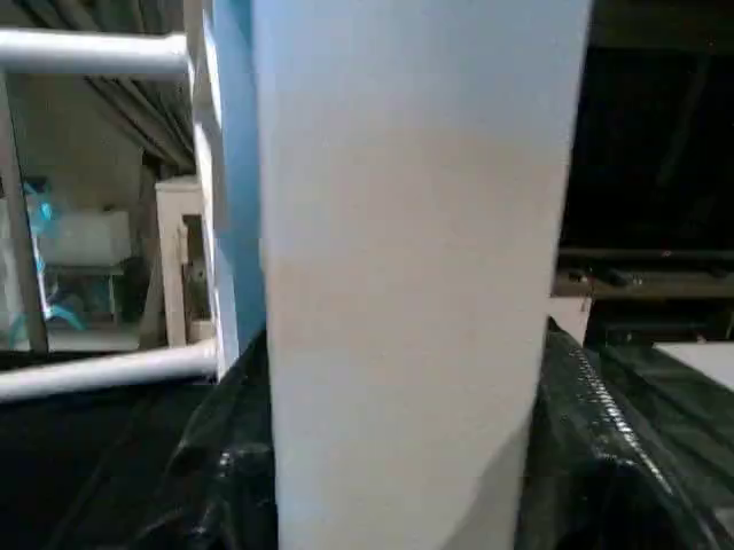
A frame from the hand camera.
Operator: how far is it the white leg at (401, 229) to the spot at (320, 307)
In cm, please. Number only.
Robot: 1.6
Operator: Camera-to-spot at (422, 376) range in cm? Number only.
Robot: 6.7
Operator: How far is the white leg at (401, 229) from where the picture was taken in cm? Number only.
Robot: 6.1
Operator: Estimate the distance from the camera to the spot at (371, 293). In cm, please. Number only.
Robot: 6.3
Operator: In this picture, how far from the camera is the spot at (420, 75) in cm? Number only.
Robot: 5.5
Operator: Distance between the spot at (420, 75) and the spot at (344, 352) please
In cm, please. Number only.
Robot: 3.8
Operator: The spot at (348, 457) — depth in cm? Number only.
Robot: 7.0
